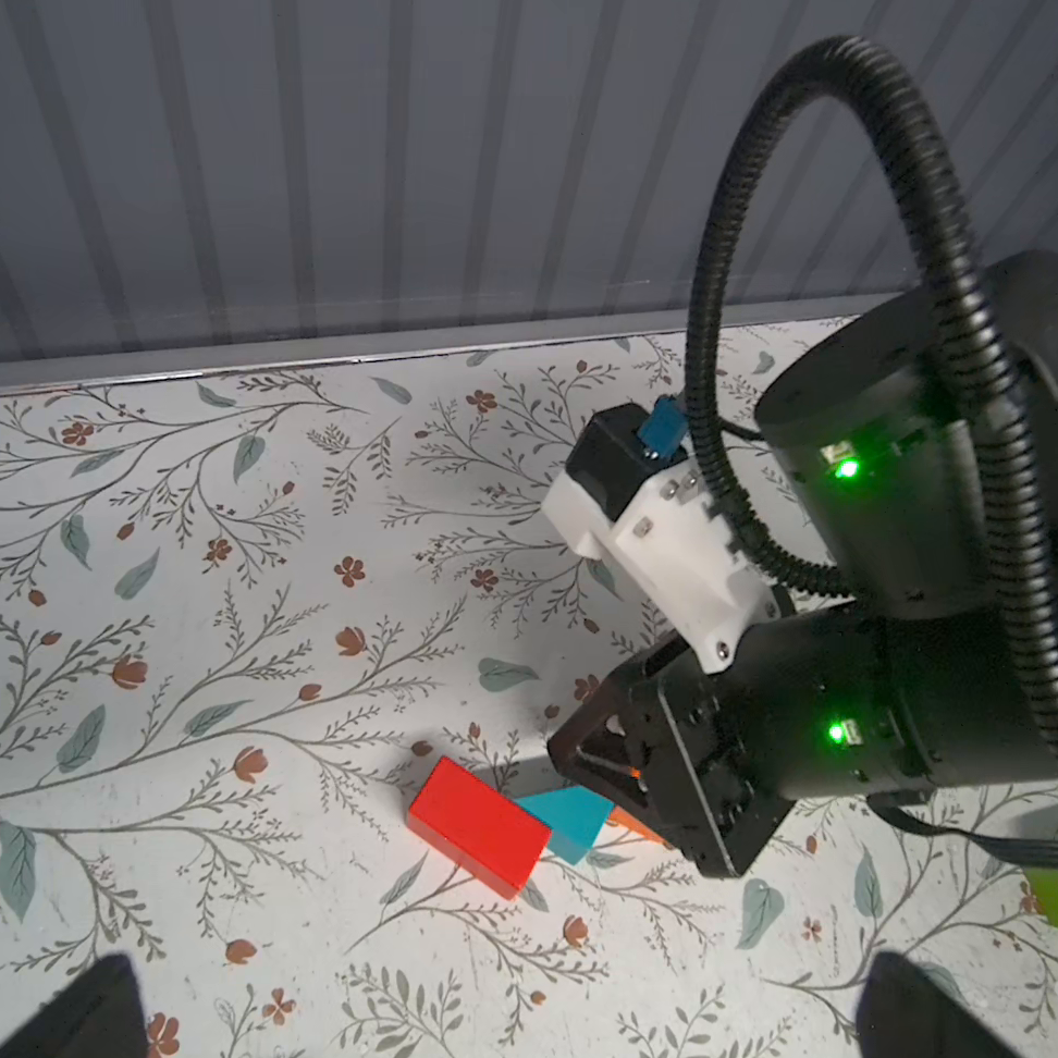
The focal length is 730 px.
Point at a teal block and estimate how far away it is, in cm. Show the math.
Pixel: (574, 812)
Edge pixels: (526, 797), (597, 837)
Span in pixels = √((597 − 526)² + (837 − 797)²) = 81 px
Actual span ≈ 3.5 cm
Depth = focal length × actual span ÷ span in pixels = 730 × 3.5 ÷ 81 = 31.5 cm
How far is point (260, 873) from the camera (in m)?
0.32
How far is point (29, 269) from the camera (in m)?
0.42
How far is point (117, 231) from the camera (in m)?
0.41
